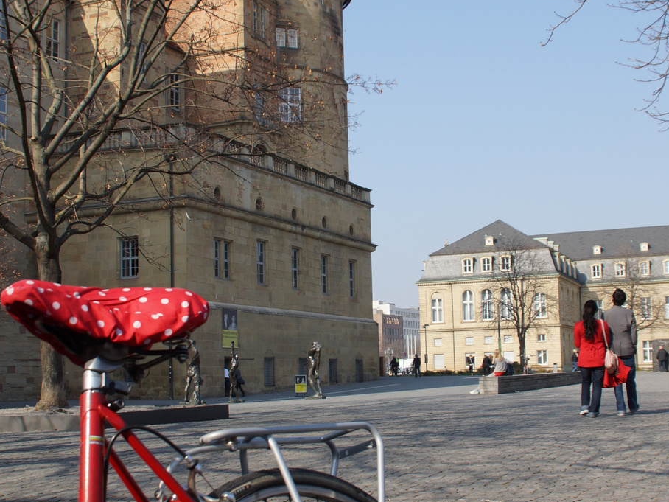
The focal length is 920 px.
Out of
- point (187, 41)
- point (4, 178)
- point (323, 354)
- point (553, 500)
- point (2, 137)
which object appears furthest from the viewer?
point (323, 354)

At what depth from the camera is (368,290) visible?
4983 centimetres

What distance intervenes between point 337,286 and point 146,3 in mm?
28515

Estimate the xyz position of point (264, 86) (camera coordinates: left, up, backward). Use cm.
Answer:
(137, 322, -1816)

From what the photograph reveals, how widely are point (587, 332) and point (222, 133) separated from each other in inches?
1153

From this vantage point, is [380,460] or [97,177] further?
[97,177]

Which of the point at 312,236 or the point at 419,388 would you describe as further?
the point at 312,236

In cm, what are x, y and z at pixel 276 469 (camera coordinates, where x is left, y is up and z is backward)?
(14, -52, -215)

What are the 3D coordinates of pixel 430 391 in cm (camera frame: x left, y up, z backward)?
(-338, -496, -3288)

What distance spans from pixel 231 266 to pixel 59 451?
86.9ft

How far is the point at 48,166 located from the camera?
57.4 ft

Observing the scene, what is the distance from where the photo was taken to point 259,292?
39.3 m

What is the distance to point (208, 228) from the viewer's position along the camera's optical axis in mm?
36052

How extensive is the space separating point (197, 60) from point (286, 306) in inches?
917

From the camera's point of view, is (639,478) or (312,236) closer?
(639,478)

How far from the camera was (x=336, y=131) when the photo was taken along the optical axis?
825 inches

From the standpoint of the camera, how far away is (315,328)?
4328 cm

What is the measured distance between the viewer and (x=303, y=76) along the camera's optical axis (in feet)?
64.2

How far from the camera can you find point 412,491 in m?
7.20

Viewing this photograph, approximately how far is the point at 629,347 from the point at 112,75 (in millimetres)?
25115

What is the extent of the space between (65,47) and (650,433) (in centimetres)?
3167

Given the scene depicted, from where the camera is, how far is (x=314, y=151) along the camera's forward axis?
46.2 metres

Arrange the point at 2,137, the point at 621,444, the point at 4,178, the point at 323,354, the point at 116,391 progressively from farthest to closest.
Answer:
1. the point at 323,354
2. the point at 4,178
3. the point at 2,137
4. the point at 621,444
5. the point at 116,391
